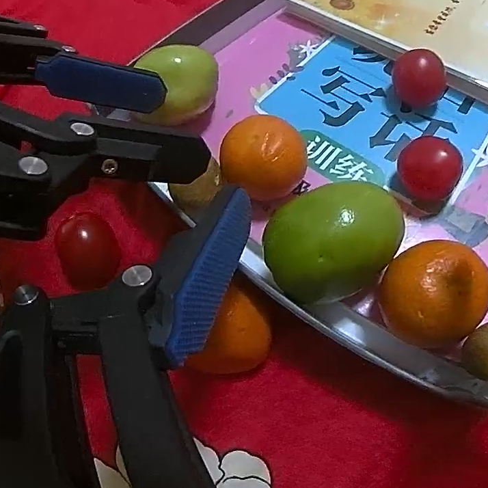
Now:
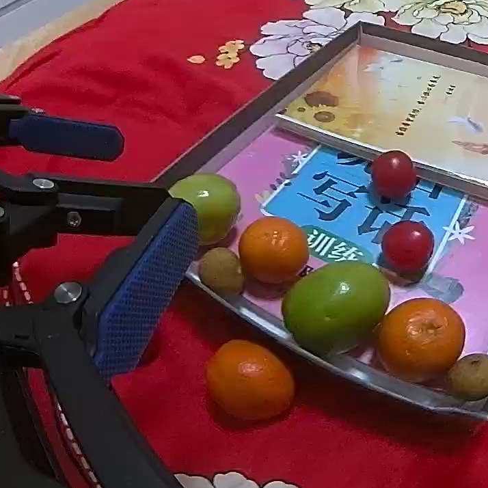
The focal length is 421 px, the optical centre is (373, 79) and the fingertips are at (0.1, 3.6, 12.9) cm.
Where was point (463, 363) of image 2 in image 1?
[487, 332]
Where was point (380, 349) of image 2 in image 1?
[383, 302]
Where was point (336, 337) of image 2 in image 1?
[329, 282]
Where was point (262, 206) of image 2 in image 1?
[257, 101]
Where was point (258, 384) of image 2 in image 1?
[226, 334]
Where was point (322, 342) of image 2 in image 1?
[310, 287]
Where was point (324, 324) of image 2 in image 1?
[315, 267]
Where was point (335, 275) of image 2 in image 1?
[337, 199]
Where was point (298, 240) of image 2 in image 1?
[294, 148]
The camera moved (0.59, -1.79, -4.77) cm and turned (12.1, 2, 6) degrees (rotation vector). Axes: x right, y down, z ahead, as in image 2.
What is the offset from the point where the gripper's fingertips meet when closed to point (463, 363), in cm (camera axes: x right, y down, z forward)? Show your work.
Match in image 1: (487, 332)
Lens distortion: too large to triangulate
Depth by eye: about 14.9 cm
Right of the camera: about 3.9 cm
Down from the camera: about 12.3 cm
From the fingertips = (right, down, depth) - fingertips = (3.9, 12.3, 14.9) - (0.1, 3.6, 12.9) = (3.8, 8.7, 2.0) cm
Is that point where the fingertips would close? no
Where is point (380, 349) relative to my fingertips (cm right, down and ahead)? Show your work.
Match in image 1: (383, 302)
Lens distortion: too large to triangulate
Depth by eye: about 16.1 cm
Right of the camera: about 0.3 cm
Down from the camera: about 12.1 cm
From the fingertips = (right, down, depth) - fingertips = (0.3, 12.1, 16.1) - (0.1, 3.6, 12.9) = (0.2, 8.5, 3.2) cm
Is that point where the fingertips would close? no
